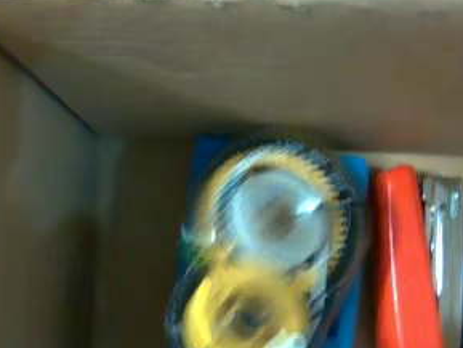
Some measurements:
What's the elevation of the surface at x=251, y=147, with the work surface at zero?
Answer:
about 3 cm
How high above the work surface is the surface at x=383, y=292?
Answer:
about 0 cm
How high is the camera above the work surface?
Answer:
about 16 cm
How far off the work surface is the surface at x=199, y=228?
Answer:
about 3 cm
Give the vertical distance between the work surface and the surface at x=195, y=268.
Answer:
about 3 cm
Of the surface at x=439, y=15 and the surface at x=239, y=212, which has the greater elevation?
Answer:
the surface at x=439, y=15
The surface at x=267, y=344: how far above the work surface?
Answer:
about 3 cm
